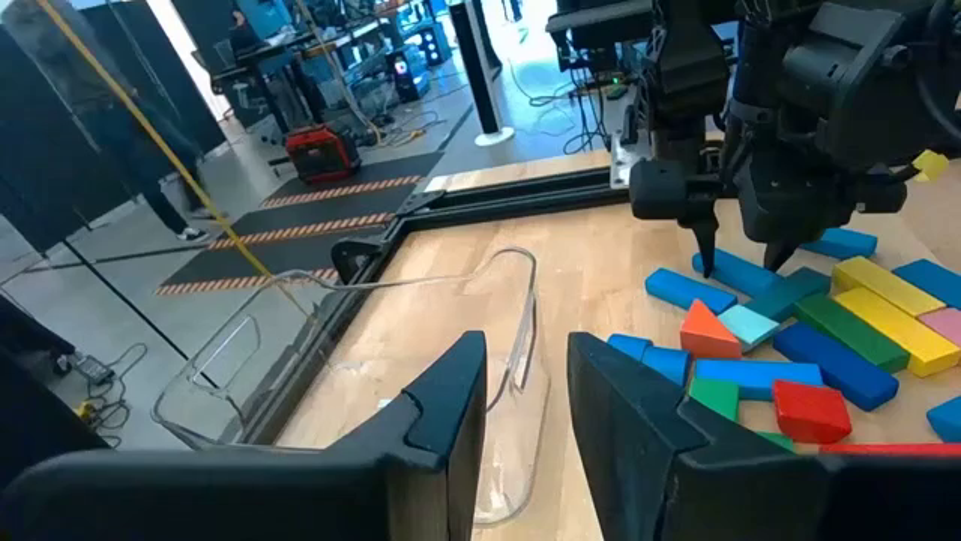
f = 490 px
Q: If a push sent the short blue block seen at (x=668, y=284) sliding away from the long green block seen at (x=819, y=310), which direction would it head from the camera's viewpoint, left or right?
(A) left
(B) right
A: A
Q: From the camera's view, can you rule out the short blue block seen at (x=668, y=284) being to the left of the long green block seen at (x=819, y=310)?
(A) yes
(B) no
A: B
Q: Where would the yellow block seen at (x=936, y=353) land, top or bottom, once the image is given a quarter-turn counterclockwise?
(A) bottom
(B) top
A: B
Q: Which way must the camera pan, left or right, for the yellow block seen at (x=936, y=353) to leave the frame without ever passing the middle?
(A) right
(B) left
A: B
